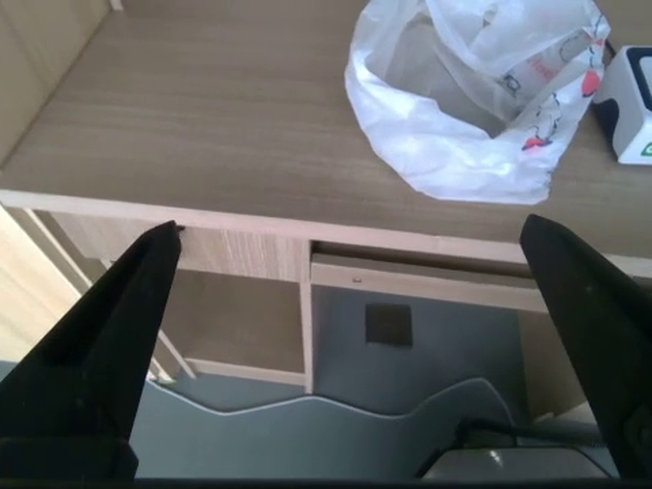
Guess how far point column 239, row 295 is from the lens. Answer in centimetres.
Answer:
102.8 cm
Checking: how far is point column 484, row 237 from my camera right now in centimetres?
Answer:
41.7 cm
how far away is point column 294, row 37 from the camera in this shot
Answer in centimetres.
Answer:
58.3 cm
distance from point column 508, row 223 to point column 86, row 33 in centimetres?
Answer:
55.1 cm
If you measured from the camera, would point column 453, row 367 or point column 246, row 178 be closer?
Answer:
point column 246, row 178
